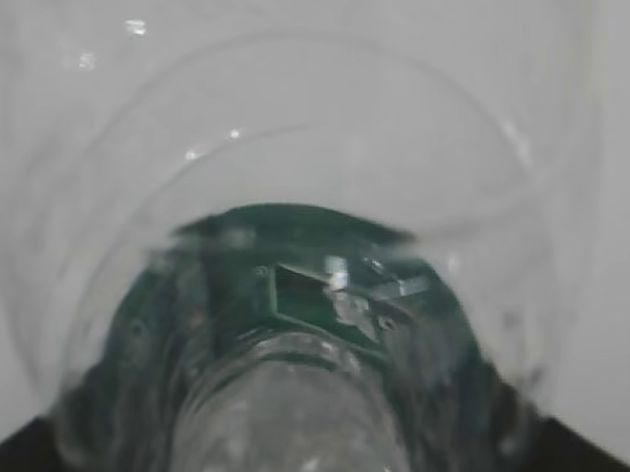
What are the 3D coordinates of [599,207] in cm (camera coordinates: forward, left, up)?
(20.2, -8.8, 0.9)

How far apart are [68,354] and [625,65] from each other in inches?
9.04

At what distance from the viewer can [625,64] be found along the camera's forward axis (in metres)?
0.26

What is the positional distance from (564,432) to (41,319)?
0.15 metres

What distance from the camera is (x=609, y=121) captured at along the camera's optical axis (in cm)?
23.1

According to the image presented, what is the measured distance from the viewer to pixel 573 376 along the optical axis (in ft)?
0.52

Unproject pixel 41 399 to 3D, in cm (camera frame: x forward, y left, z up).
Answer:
(16.6, 7.1, -4.2)

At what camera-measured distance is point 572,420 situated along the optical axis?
151 millimetres

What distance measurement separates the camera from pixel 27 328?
0.613 feet

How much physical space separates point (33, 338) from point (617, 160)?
19.1cm

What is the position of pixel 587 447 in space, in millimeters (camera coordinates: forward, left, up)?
(78, -32, -25)

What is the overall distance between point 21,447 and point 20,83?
25.9 cm

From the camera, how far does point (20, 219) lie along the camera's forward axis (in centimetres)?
22.4

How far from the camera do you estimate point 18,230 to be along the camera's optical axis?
0.22 metres

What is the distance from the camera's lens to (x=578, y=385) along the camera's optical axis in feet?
0.52

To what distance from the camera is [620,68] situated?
0.26m
